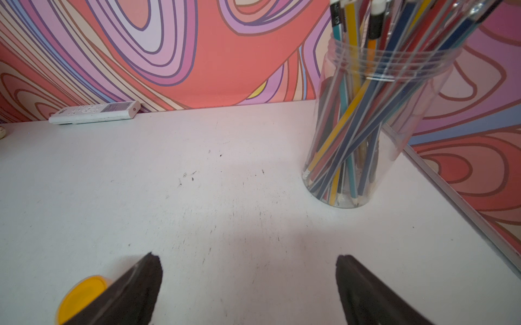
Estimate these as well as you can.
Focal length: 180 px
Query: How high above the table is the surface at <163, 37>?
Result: Approximately 11.5cm.
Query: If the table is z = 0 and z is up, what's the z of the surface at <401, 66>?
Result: Approximately 14.2cm.
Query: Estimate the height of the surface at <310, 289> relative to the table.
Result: Approximately 0.0cm.
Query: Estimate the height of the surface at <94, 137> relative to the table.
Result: Approximately 0.0cm.
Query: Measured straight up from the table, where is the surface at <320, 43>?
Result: Approximately 8.8cm.
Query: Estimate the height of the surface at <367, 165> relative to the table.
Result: Approximately 5.9cm.
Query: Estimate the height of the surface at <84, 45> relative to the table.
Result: Approximately 11.2cm.
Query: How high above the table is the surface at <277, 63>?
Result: Approximately 5.8cm.
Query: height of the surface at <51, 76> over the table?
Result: Approximately 6.7cm.
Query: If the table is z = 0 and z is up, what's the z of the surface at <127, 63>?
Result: Approximately 7.8cm.
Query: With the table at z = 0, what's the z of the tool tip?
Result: Approximately 8.2cm.
